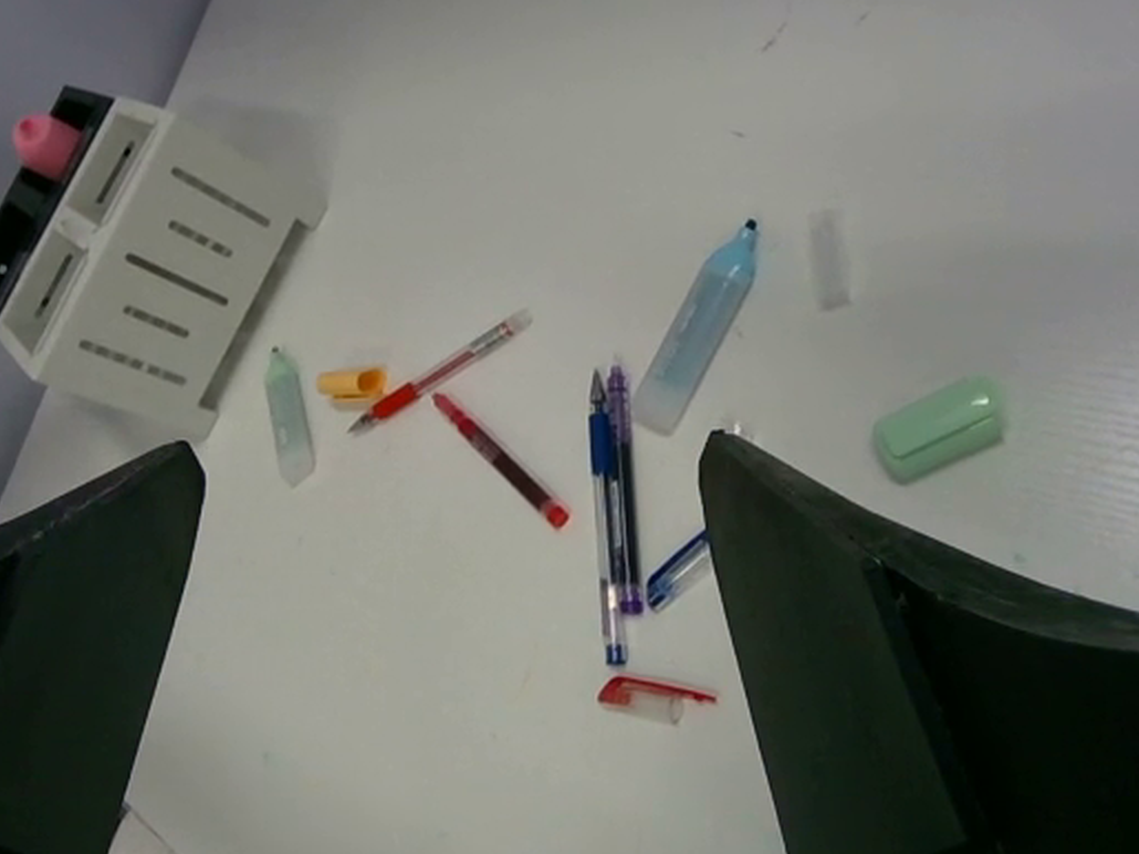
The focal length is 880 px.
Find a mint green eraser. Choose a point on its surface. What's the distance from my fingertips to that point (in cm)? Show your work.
Where the fingertips would meet: at (448, 456), depth ≈ 14.9 cm
Mint green eraser: at (958, 419), depth ≈ 30.8 cm
Forward = object depth - fingertip depth = 30.8 - 14.9 = 15.9 cm
Right of the fingertips ≈ 17.5 cm
Down from the fingertips ≈ 0.8 cm
Total distance = √(forward² + right² + down²) = √(15.9² + 17.5² + 0.8²) = 23.7 cm
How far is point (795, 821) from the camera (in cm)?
10.7
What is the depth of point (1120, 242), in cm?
30.8
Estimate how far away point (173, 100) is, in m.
0.864
